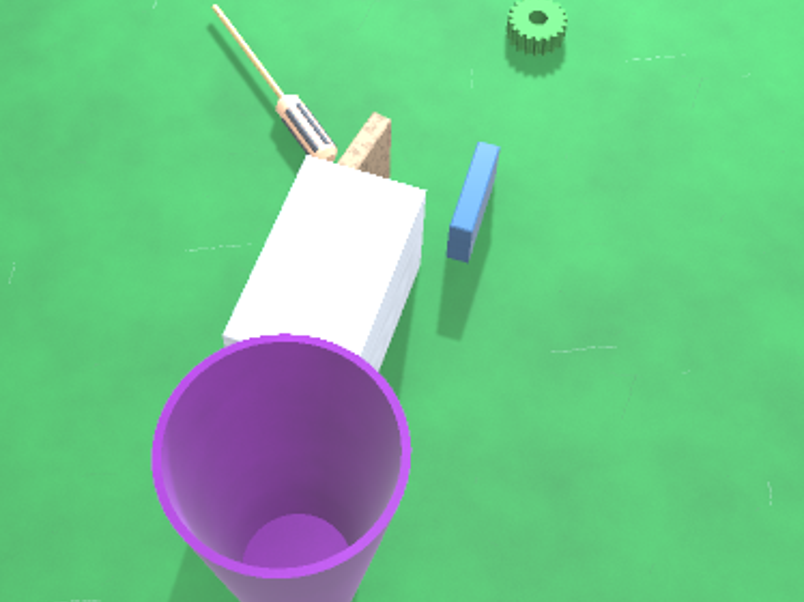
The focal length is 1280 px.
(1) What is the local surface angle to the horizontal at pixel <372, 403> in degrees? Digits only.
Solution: 82
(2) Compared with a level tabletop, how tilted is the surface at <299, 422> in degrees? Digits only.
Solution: 83
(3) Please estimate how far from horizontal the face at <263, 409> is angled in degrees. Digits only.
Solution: 83
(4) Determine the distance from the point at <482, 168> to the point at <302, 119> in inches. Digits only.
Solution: 3.9
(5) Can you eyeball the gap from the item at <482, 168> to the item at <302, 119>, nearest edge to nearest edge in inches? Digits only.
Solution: 2.7
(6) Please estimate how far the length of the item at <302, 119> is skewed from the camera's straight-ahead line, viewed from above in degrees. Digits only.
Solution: 36
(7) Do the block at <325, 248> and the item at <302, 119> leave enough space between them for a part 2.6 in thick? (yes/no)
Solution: No.
